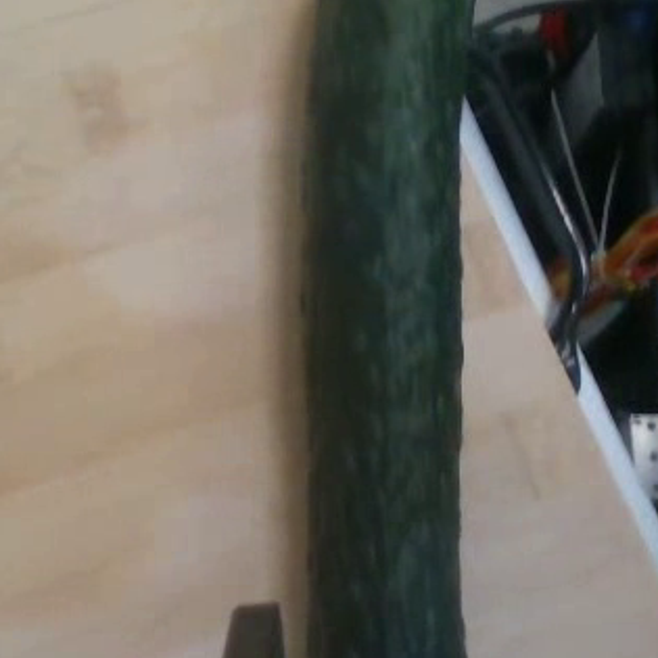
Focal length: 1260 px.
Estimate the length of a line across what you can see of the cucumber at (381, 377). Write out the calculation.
Real size ≈ 3.5 cm
Opposite edges: (307, 379), (457, 376)
Size in pixels = sqrt((457 - 307)^2 + (379 - 376)^2) = 150 px
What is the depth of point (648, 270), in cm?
64.2
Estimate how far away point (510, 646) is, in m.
0.30
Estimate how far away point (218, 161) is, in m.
0.32
